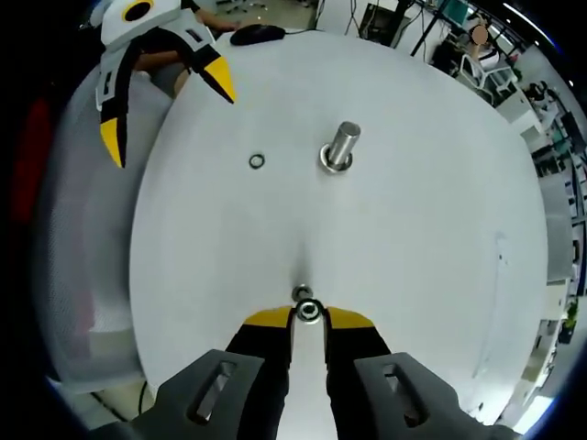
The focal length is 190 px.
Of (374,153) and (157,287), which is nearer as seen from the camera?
(157,287)

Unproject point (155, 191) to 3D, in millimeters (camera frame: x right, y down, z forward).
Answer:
(-177, -40, 190)

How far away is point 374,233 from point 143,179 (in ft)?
0.965

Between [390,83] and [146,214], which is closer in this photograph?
[146,214]

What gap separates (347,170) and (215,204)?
0.149 m

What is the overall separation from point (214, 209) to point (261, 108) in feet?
0.466

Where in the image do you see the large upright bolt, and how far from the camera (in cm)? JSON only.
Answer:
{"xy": [341, 146], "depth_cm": 16.1}

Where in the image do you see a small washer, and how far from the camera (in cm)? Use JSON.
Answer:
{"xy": [309, 313], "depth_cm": 11.7}

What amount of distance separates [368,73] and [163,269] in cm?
41.8

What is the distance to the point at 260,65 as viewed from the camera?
0.772 ft

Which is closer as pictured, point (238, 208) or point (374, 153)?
point (238, 208)

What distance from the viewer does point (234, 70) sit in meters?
0.231

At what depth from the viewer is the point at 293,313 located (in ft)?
0.308

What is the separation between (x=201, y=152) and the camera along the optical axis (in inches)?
7.92

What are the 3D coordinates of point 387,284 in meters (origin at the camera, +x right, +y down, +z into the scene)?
(0.095, 0.066, 0.189)

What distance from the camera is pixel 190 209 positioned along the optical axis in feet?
0.620

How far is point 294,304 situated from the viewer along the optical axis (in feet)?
0.587

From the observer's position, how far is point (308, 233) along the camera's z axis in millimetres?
193

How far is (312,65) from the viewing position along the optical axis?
241 mm
